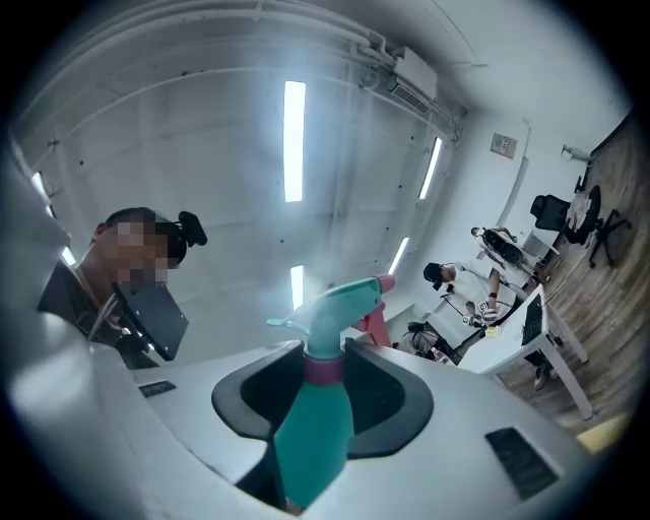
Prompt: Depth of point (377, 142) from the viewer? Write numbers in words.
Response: Two hundred sixty-nine centimetres

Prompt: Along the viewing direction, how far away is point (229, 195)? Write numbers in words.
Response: Two hundred forty centimetres

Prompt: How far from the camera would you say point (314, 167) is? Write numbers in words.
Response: Two hundred sixty-four centimetres

